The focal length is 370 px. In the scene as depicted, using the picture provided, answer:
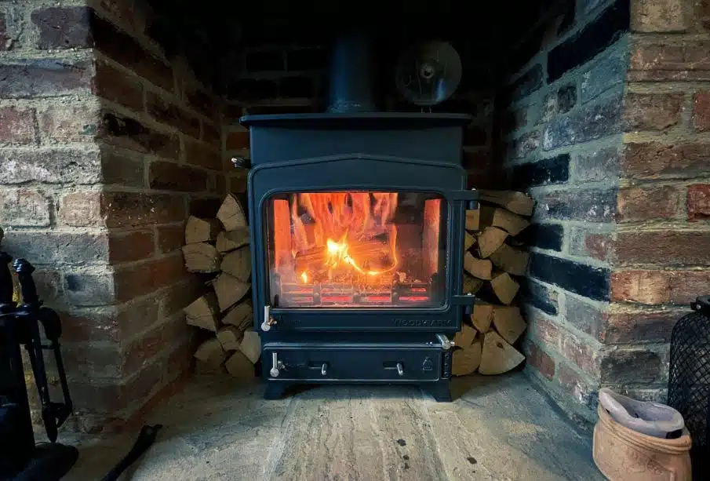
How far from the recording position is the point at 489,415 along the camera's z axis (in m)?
1.02

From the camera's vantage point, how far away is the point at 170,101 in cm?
115

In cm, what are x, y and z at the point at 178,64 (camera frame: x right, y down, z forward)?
(-57, -56, 120)

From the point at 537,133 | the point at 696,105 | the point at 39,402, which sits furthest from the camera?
the point at 537,133

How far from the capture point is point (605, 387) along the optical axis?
2.87 feet

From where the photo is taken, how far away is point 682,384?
811mm

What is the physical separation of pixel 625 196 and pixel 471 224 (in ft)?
1.47

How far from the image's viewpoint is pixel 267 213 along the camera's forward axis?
1.03 m

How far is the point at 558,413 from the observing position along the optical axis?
102 cm

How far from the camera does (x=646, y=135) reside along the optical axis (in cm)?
80

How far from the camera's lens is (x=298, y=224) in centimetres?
108

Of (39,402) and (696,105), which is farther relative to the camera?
(39,402)

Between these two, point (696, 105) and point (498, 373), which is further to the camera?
point (498, 373)

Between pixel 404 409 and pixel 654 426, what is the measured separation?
56 cm

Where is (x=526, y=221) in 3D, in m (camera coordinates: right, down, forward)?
(0.55, -0.06, 1.19)

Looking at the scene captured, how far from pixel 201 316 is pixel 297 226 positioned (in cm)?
46

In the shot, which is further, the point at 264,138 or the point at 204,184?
the point at 204,184

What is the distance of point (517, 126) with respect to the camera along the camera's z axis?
129 centimetres

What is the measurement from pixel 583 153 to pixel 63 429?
4.88ft

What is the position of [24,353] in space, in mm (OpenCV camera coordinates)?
(-816, 279, 921)

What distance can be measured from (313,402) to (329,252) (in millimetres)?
439

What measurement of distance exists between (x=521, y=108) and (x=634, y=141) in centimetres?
51

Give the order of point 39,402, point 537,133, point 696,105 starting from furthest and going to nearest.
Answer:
1. point 537,133
2. point 39,402
3. point 696,105
